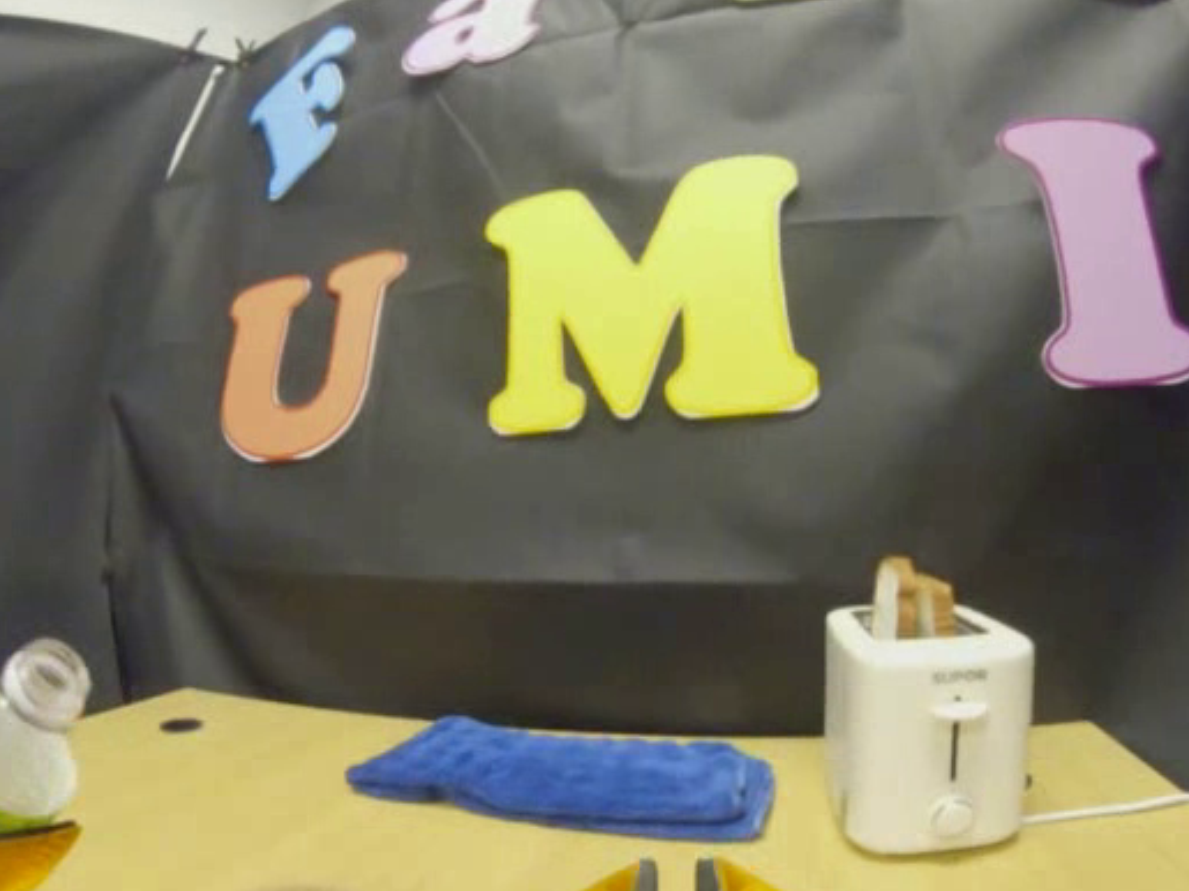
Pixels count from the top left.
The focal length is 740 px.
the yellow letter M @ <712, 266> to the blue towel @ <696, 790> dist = 54.9 cm
